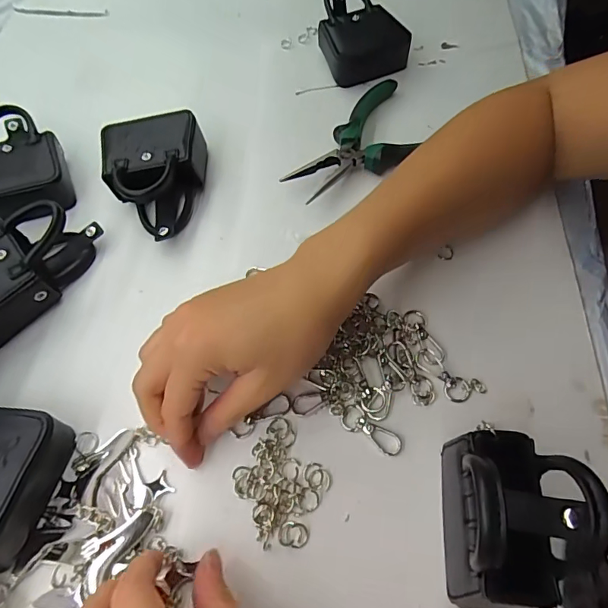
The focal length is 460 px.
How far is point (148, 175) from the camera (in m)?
0.34
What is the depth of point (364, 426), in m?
0.28
